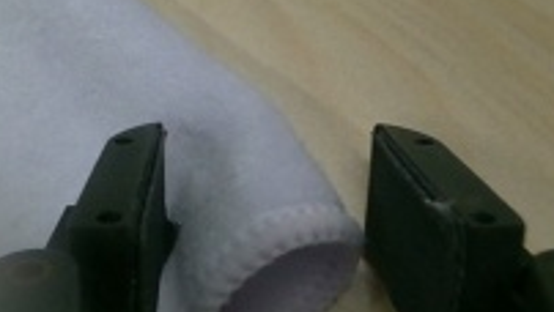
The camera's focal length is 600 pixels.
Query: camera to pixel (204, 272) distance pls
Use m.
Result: That's 0.090 meters.
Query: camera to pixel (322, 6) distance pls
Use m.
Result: That's 0.154 meters.
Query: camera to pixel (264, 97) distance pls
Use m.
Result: That's 0.145 meters.
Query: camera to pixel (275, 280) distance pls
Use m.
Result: That's 0.105 meters.
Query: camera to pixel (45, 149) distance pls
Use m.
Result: That's 0.147 meters.
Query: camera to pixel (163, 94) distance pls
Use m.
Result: That's 0.138 meters.
